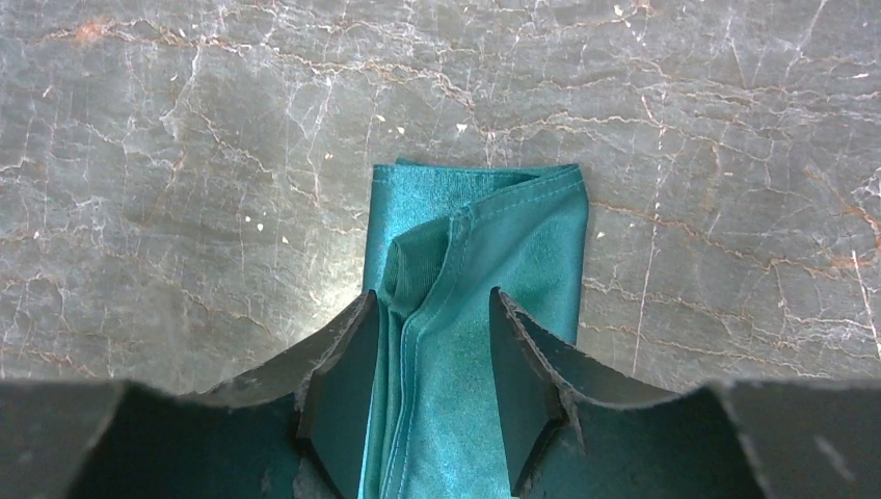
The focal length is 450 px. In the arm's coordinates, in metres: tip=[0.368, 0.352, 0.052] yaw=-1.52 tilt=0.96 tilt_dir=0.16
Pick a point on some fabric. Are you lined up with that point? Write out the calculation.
Fabric: at (475, 231)
Going straight down, the gripper lands at: (444, 298)
Error right in the picture: about 0.012 m
Error up in the picture: about 0.026 m
Picture right, in the arm's axes = (cos(yaw), sin(yaw)) = (cos(-1.52), sin(-1.52)) = (0.051, -0.999)
Picture up, in the arm's axes = (-sin(yaw), cos(yaw)) = (0.999, 0.051)
Move = error right * picture right + error up * picture up = 0.012 * (0.051, -0.999) + 0.026 * (0.999, 0.051) = (0.027, -0.011) m
Target = tip + move = (0.368, 0.352) + (0.027, -0.011) = (0.395, 0.341) m
Distance to move = sqrt(0.027^2 + (-0.011)^2) = 0.029 m
Lined up (within 0.02 m)? 0.029 >= 0.02, so no
